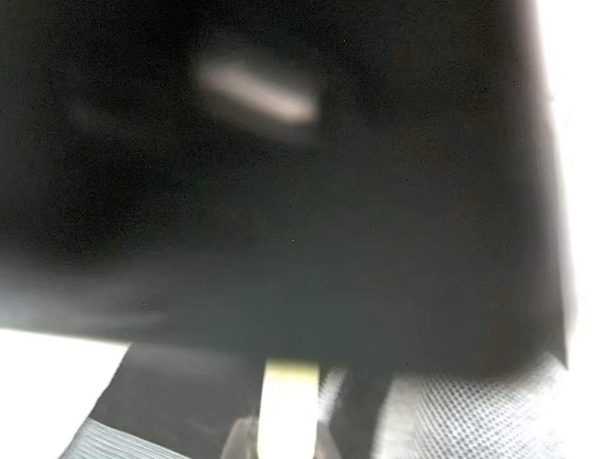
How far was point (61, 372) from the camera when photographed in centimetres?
35.7

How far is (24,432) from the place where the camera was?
32.9 cm

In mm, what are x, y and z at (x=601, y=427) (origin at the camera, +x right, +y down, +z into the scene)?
(131, 82, 208)

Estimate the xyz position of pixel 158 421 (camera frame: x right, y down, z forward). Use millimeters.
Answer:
(-100, 119, 284)

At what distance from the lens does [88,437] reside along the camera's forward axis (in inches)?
11.84

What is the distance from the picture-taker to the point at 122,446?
0.284 m

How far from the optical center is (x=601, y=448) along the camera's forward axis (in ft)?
0.667

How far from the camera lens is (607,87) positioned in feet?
1.083

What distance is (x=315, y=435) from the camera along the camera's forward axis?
88 millimetres

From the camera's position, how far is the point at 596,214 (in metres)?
0.273

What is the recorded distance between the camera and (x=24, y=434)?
0.330m
